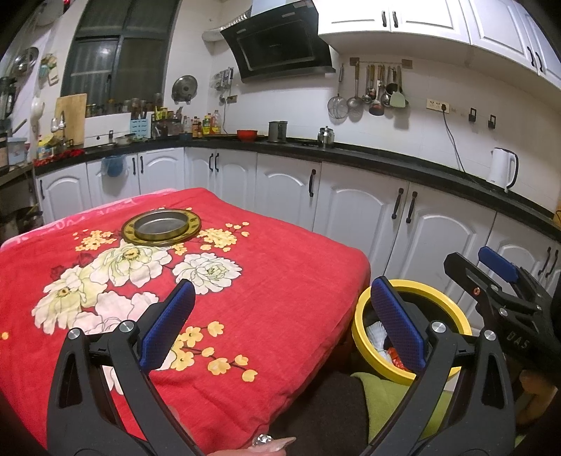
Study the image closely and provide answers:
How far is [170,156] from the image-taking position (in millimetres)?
1495

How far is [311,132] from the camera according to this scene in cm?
147.4

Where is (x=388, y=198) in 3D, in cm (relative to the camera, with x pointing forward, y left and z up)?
(77.1, -42.5, 9.7)

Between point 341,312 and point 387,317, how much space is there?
0.748 feet

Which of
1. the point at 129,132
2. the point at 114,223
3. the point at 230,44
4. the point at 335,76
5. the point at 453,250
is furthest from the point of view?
the point at 129,132

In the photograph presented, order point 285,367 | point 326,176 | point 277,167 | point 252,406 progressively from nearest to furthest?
point 252,406 → point 285,367 → point 326,176 → point 277,167

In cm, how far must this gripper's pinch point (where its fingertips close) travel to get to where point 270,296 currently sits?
18.7

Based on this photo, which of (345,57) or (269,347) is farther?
(345,57)

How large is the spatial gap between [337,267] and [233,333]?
0.753 feet

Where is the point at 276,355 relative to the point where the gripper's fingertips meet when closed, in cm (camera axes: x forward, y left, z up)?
(7.8, 0.4, -11.3)

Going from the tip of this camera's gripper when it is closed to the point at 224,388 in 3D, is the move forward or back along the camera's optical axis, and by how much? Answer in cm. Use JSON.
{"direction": "forward", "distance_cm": 2.9}

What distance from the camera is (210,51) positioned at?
182.5cm

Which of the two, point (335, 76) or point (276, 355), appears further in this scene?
point (335, 76)

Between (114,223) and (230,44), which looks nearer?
(114,223)

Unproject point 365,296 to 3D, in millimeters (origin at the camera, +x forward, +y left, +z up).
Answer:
(393, -172, -148)

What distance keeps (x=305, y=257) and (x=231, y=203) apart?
104.8cm

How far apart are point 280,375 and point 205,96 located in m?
2.556

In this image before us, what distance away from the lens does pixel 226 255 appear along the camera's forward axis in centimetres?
39.0

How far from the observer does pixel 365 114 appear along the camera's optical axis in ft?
3.933

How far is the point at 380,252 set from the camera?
848 mm

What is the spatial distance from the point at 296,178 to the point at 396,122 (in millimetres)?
767

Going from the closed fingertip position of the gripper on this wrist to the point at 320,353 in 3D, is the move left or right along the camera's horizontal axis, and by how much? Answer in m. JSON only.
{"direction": "right", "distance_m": 0.051}

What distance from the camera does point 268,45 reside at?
1241 millimetres

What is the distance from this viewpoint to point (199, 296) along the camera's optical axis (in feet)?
0.920

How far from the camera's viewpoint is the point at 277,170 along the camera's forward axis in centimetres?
107.3

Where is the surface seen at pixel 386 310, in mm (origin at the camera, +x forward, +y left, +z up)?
(88, -51, -42)

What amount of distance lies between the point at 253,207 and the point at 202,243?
2.769ft
